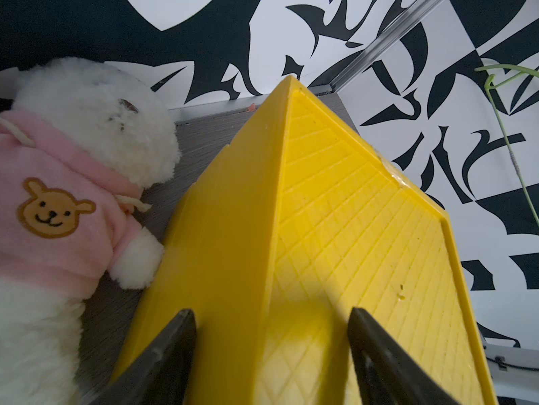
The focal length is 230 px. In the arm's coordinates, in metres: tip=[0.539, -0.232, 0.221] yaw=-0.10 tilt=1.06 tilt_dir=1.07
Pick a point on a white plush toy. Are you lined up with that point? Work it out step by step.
White plush toy: at (47, 170)
Going straight down, the gripper lands at: (268, 322)
Gap right in the image: about -0.110 m
Gap up in the image: about 0.084 m
Image right, in the arm's axes = (cos(yaw), sin(yaw)) = (cos(-0.10), sin(-0.10)) = (0.995, -0.100)
Image up, in the arm's axes = (-sin(yaw), cos(yaw)) = (0.100, 0.995)
Move = gap right * image right + gap up * image up = -0.110 * (0.995, -0.100) + 0.084 * (0.100, 0.995) = (-0.101, 0.095) m
New position = tip + move = (0.539, -0.232) + (-0.101, 0.095) = (0.438, -0.137) m
Length of the move = sqrt((-0.101)^2 + 0.095^2) = 0.139 m
Lined up (within 0.02 m)? 0.139 >= 0.02, so no
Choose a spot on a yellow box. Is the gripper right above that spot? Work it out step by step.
Yellow box: at (306, 232)
Going straight down, the gripper lands at: (268, 322)
Gap right in the image: about 0.011 m
Gap up in the image: about 0.035 m
Image right, in the arm's axes = (cos(yaw), sin(yaw)) = (cos(-0.10), sin(-0.10)) = (0.995, -0.100)
Image up, in the arm's axes = (-sin(yaw), cos(yaw)) = (0.100, 0.995)
Move = gap right * image right + gap up * image up = 0.011 * (0.995, -0.100) + 0.035 * (0.100, 0.995) = (0.014, 0.034) m
New position = tip + move = (0.539, -0.232) + (0.014, 0.034) = (0.553, -0.198) m
Length of the move = sqrt(0.014^2 + 0.034^2) = 0.037 m
Lined up (within 0.02 m)? 0.037 >= 0.02, so no
